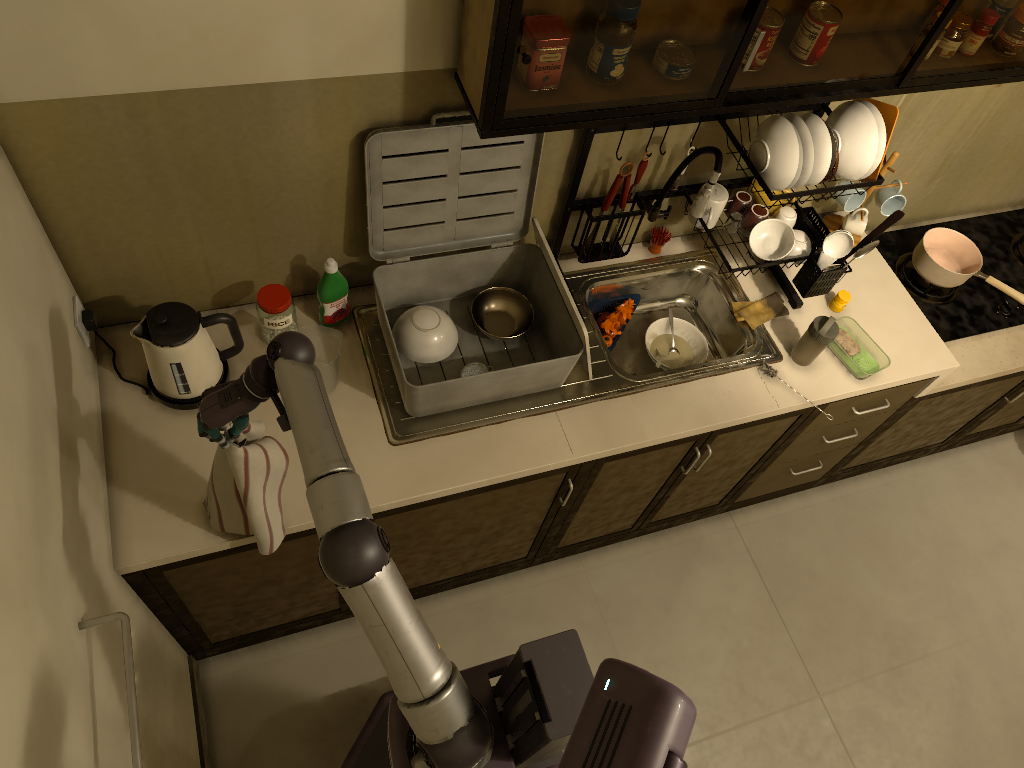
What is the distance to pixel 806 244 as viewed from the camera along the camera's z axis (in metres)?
2.07

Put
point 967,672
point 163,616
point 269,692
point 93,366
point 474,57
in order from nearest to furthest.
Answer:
point 474,57 < point 93,366 < point 163,616 < point 269,692 < point 967,672

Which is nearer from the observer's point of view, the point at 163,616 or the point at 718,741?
the point at 163,616

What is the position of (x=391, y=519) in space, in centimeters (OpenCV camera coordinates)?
(-29.1, 32.7, 186.8)

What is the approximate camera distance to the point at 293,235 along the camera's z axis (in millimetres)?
1825

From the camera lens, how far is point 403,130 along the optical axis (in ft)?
5.32

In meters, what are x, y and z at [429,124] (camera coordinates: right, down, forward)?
(-0.176, -0.552, 1.649)

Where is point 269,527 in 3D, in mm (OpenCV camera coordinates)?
(-496, 293, 1583)

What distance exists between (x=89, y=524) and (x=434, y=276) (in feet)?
3.15

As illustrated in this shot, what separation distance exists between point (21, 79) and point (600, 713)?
4.473ft

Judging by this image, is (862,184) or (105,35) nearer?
(105,35)

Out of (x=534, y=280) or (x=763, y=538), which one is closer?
(x=534, y=280)

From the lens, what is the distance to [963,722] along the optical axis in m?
2.54

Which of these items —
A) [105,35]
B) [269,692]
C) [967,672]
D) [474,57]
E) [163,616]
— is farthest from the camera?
[967,672]

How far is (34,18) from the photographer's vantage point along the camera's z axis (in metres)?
1.24

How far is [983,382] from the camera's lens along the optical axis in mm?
2481

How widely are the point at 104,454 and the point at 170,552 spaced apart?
285 mm

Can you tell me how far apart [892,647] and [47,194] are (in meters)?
2.79

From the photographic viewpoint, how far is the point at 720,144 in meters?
2.04

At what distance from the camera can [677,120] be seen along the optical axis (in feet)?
6.10

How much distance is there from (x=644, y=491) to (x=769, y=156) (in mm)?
1027

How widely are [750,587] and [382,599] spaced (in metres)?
1.92

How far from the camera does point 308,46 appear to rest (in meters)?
1.43
